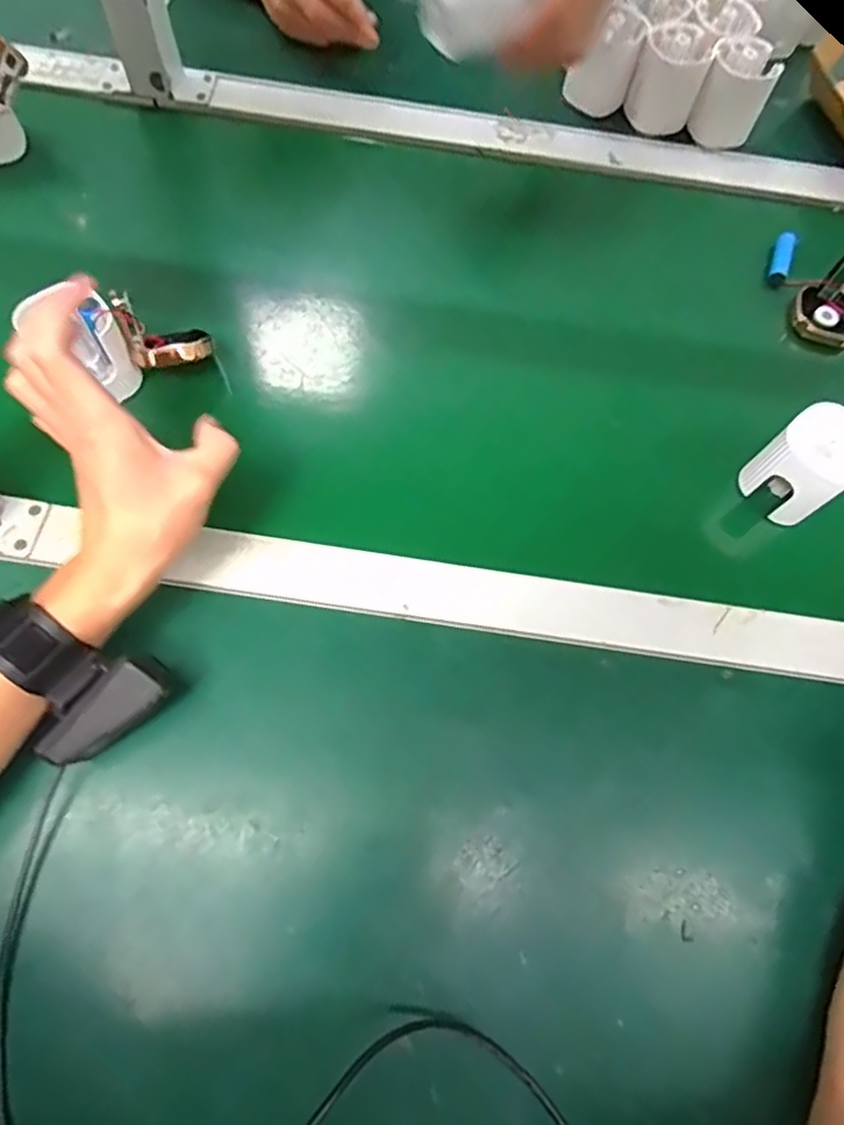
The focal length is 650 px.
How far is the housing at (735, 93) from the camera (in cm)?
58.7
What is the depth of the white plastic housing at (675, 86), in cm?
59.0
